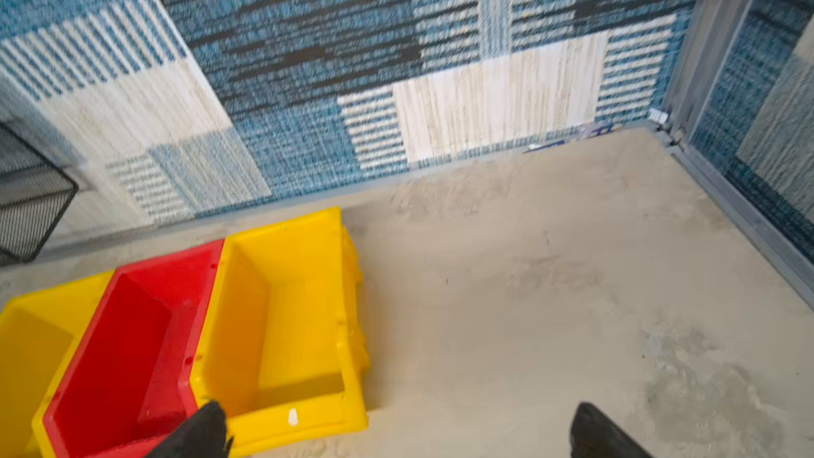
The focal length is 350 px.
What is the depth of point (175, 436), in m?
0.079
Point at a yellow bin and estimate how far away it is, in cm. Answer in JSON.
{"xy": [281, 361], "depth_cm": 33.9}
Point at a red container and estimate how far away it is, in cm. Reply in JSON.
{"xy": [122, 400], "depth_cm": 32.4}
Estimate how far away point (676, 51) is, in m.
0.415
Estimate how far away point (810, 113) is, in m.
0.312
